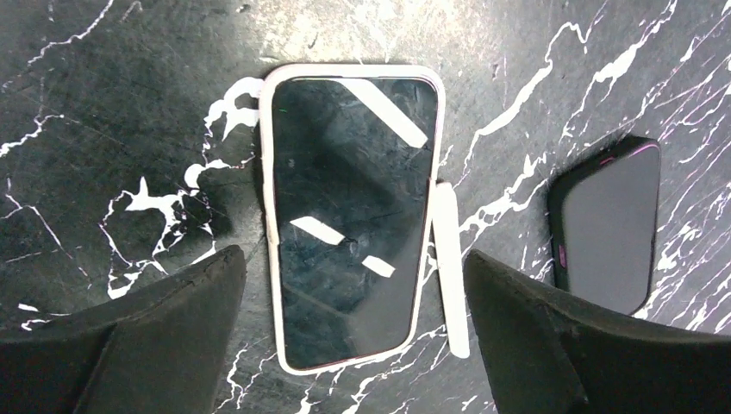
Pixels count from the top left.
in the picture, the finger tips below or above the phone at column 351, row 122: Below.
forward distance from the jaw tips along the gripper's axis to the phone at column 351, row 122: 41 mm.
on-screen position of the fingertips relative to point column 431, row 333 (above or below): Above.
